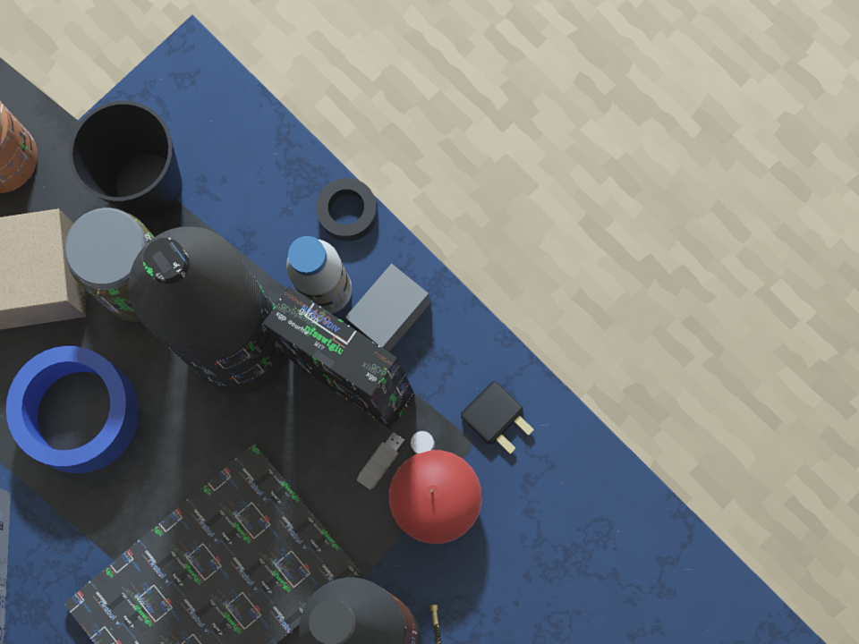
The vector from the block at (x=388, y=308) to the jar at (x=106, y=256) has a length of 0.24 meters.
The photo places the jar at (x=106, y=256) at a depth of 1.48 meters.
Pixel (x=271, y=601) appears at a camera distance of 1.53 meters.
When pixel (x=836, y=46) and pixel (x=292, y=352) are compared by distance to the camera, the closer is pixel (x=292, y=352).
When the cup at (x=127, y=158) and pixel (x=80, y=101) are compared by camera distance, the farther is pixel (x=80, y=101).
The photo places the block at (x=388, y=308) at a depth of 1.56 meters.
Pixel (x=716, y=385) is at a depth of 2.34 meters.
